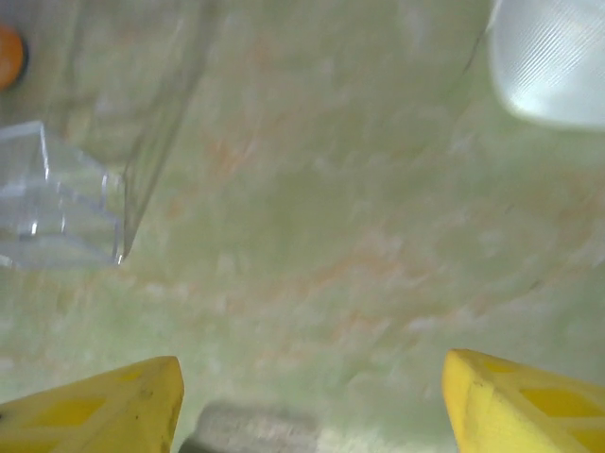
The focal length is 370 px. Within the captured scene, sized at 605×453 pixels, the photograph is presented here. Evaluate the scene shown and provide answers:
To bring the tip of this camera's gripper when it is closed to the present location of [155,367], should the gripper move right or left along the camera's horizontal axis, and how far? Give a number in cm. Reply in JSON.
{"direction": "left", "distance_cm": 3.5}

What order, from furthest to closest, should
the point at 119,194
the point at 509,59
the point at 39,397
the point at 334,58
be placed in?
the point at 119,194 → the point at 334,58 → the point at 509,59 → the point at 39,397

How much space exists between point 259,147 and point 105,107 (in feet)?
0.45

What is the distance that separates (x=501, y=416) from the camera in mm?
67

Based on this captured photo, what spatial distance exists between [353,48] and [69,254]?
0.26 metres

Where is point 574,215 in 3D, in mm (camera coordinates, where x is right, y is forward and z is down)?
(137, 186, -6)

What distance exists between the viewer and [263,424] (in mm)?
224

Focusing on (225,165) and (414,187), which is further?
(225,165)

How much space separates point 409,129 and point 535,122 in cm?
6.5

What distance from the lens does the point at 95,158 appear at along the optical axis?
0.922 feet

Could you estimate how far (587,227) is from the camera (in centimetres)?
18.4

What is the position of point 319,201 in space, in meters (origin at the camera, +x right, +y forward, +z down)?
(0.009, 0.225, -0.016)

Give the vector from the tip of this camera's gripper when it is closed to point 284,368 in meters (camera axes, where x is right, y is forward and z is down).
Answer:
(-0.015, 0.131, 0.050)

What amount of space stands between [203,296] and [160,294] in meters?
0.04

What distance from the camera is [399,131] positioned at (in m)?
0.21

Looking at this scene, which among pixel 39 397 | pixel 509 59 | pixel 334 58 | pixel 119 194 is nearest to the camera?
pixel 39 397

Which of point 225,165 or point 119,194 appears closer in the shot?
point 225,165

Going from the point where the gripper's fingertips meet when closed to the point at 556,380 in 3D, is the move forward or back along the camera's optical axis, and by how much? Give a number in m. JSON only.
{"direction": "back", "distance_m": 0.022}

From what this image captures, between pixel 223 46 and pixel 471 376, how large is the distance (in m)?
0.25

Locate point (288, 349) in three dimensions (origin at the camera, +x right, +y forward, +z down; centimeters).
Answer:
(-1.0, 22.4, 7.5)

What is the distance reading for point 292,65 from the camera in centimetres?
23.8

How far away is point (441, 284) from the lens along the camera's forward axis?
0.661ft

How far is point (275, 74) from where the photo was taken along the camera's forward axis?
0.24 metres

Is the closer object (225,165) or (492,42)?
(492,42)

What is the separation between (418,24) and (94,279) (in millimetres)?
281

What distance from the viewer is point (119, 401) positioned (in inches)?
2.66

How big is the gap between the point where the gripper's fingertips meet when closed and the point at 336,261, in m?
0.13
